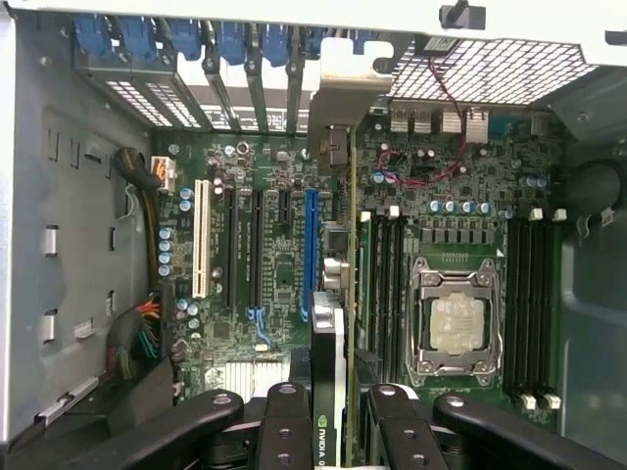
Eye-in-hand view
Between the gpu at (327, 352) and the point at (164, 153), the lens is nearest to the gpu at (327, 352).
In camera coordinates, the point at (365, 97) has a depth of 12cm.
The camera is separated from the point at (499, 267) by 31cm.
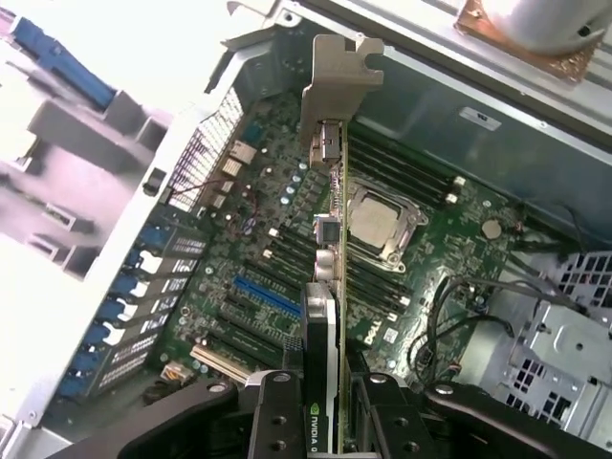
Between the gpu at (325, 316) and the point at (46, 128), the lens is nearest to the gpu at (325, 316).
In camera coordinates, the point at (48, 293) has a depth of 41cm.
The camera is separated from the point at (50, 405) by 26cm.
